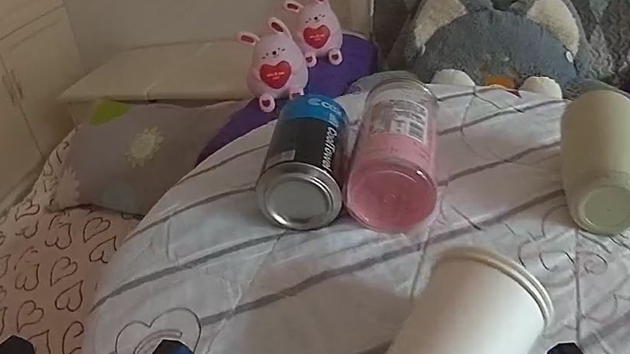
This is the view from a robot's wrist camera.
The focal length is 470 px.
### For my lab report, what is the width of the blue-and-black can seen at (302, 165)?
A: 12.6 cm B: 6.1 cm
B

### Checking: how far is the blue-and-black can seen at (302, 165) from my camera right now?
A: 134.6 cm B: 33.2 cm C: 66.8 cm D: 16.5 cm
B

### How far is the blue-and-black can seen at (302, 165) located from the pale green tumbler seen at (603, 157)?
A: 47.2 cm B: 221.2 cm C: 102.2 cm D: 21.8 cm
D

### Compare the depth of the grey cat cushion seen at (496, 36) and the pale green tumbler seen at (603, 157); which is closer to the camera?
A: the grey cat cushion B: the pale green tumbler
B

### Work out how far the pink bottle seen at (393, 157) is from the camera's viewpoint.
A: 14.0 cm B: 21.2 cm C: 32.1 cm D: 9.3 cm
C

